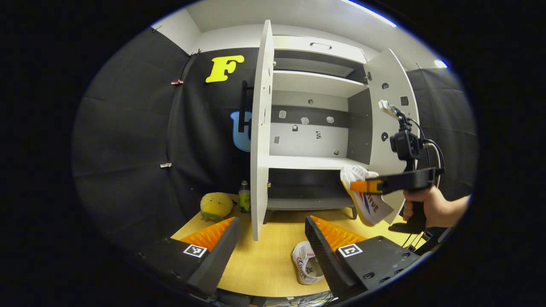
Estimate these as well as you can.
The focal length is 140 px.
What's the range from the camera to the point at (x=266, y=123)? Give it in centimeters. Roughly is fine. about 39 cm
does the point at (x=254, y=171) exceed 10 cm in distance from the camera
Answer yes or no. yes
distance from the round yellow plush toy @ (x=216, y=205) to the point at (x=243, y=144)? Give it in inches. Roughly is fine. about 18 in
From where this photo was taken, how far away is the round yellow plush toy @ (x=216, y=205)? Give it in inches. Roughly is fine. about 24 in
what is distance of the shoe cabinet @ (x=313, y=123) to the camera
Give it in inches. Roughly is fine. about 30 in
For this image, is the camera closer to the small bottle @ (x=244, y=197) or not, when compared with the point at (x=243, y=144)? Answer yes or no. yes
